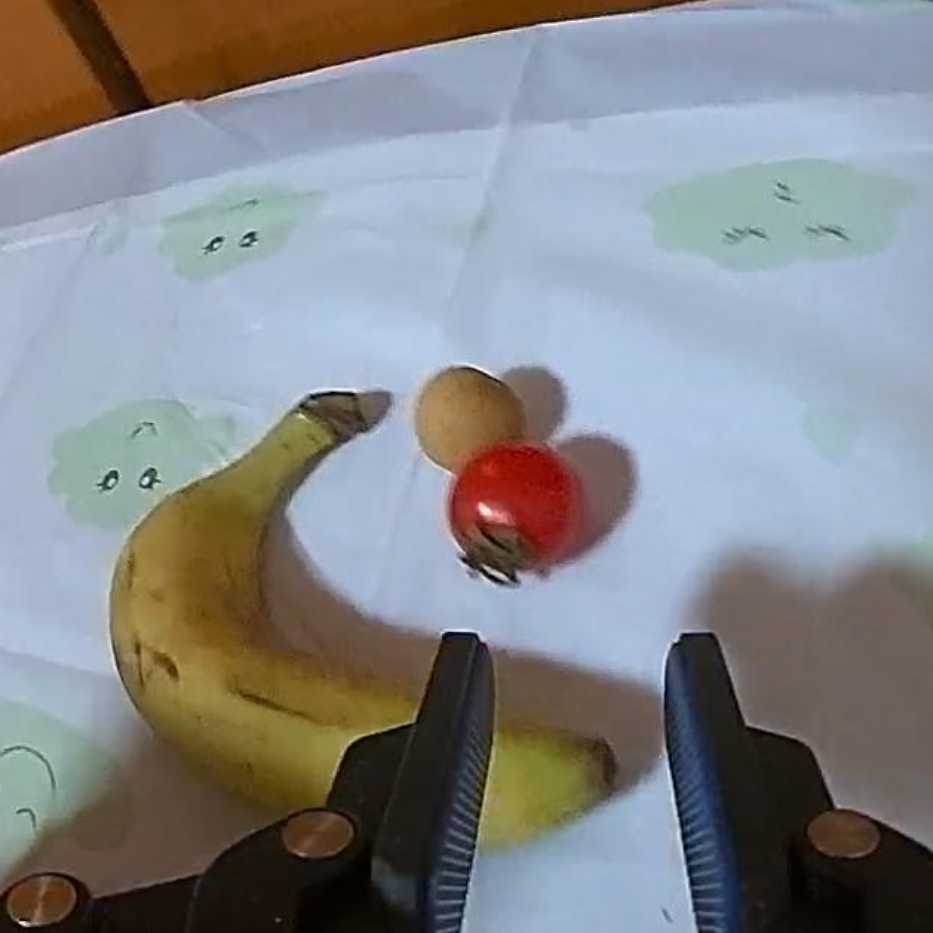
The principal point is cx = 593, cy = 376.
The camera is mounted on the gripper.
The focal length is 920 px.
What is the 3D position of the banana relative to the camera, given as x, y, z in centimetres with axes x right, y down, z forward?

(-5.6, 5.4, 15.1)

